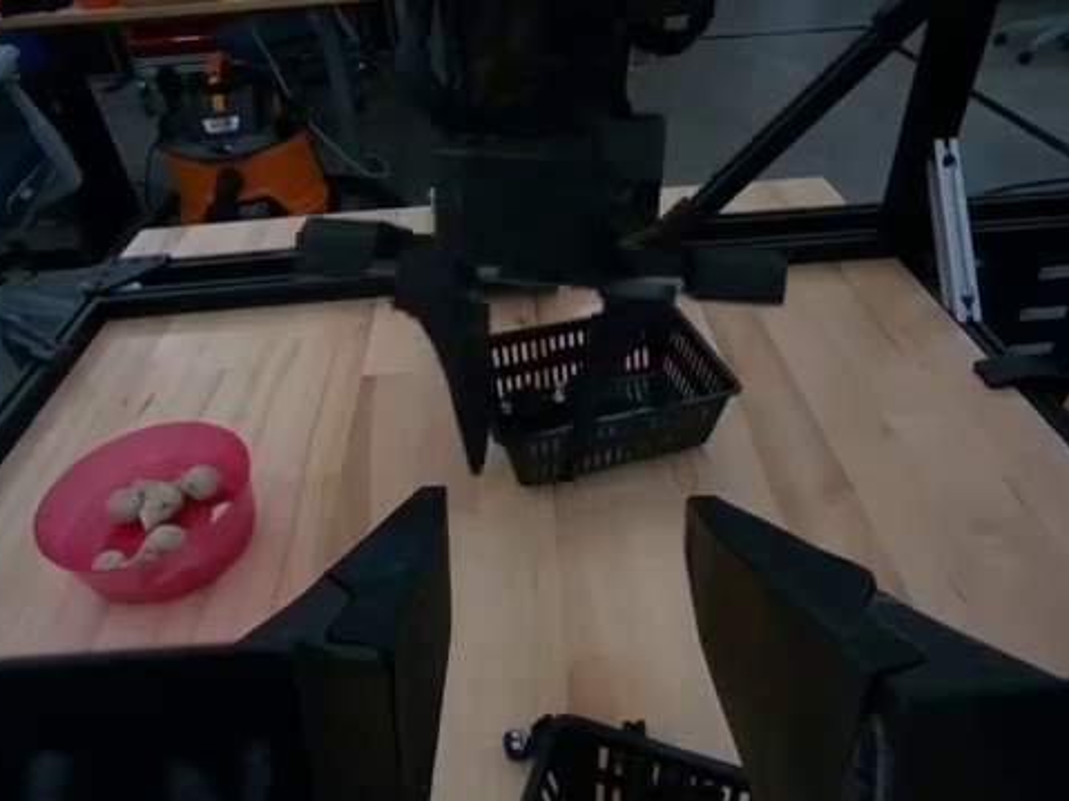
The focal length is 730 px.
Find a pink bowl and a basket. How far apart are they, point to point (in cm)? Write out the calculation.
Pink bowl: pixel (152, 454), depth: about 45.9 cm
Basket: pixel (599, 766), depth: about 29.8 cm
Offset across the image: about 29.7 cm
Depth offset = 45.9 - 29.8 = 16.1 cm
Straight-line distance = sqrt(offset across the image^2 + depth offset^2) = sqrt(29.7^2 + 16.1^2) = 33.8 cm
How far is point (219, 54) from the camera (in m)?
2.369
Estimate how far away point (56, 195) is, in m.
1.979
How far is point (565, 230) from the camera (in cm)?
22.9
